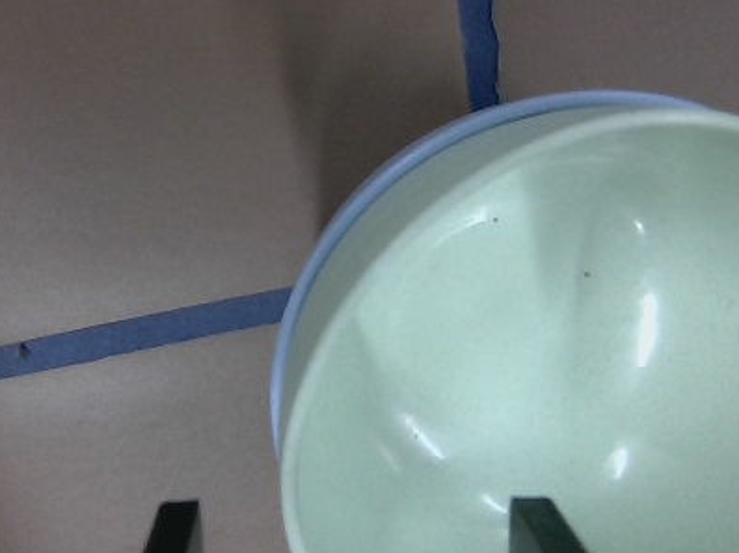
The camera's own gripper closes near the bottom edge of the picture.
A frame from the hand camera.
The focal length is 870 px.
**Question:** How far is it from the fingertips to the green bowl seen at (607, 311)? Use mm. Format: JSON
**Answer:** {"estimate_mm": 114}

